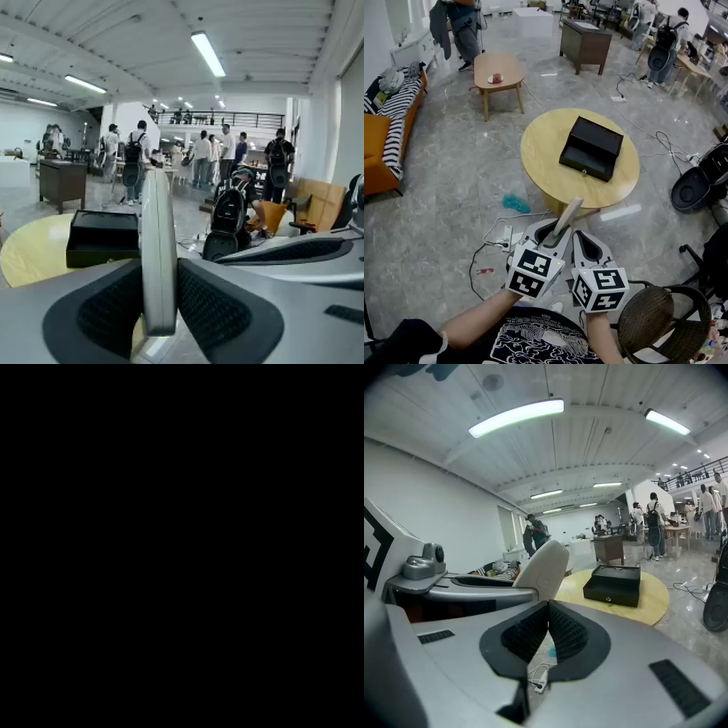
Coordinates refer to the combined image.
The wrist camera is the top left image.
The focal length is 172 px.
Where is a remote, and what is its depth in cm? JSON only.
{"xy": [157, 249], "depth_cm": 10.2}
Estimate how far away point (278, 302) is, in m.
0.051
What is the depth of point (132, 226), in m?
0.613
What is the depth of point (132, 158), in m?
3.162
